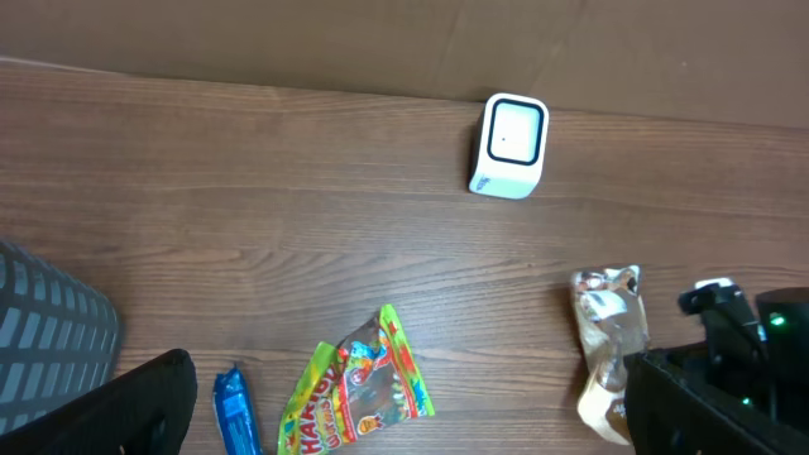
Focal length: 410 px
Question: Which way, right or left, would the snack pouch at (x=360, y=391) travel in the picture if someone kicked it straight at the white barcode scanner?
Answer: Right

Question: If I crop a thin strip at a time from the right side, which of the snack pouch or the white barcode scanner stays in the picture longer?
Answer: The snack pouch

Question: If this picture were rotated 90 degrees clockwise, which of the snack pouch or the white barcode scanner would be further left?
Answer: The snack pouch

